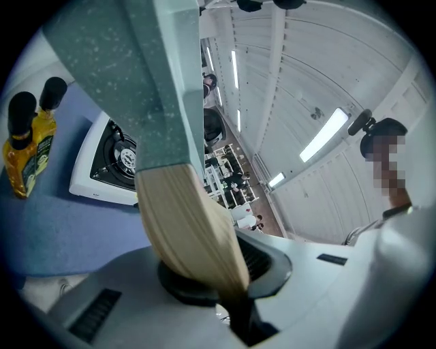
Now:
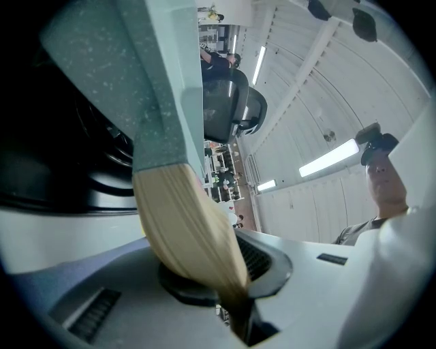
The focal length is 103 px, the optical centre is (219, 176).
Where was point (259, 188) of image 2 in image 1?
[271, 184]
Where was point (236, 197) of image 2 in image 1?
[251, 198]
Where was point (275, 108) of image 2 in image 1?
[263, 103]
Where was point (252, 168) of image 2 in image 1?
[260, 167]
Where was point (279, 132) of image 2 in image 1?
[274, 125]
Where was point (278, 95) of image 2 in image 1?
[262, 91]
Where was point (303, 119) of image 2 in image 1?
[290, 106]
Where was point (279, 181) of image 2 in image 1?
[287, 172]
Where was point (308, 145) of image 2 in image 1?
[303, 129]
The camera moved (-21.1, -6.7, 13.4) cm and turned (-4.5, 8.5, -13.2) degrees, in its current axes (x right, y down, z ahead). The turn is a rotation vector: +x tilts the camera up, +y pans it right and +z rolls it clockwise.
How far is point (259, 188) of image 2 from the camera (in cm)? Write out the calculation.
In image 1: (271, 184)
Lens distortion: small
With the camera's turn undone = (271, 184) rotated by (4.5, -8.5, 13.2) degrees = (251, 185)
Shift in x = 251 - 259 = -8 px, too small to triangulate
Depth by eye ≈ 356.1 cm
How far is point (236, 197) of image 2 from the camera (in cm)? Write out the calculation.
In image 1: (251, 198)
Lens distortion: small
With the camera's turn undone = (251, 198) rotated by (4.5, -8.5, 13.2) degrees = (230, 194)
Shift in x = 230 - 236 = -6 px, too small to triangulate
Depth by eye ≈ 404.7 cm
